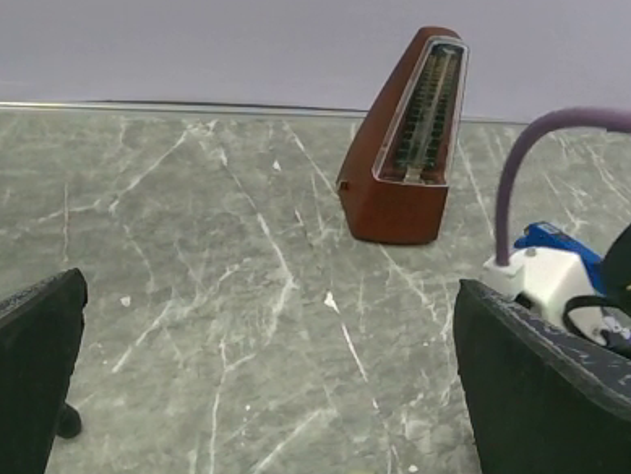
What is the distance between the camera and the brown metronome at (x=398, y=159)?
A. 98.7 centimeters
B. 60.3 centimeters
B
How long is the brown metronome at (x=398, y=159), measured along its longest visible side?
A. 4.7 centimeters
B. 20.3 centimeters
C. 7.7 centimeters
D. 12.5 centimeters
B
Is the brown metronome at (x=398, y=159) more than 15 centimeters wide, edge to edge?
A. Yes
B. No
B
